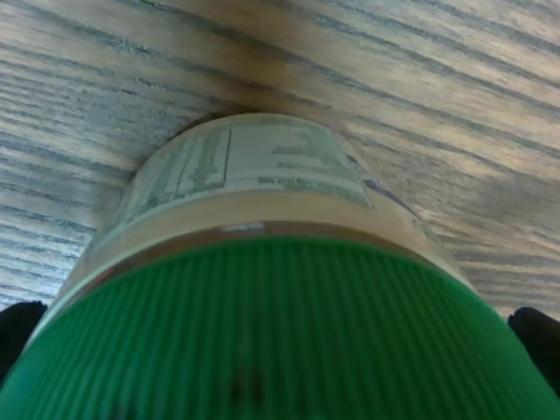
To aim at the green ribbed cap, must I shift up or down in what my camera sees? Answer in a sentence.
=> It's up.
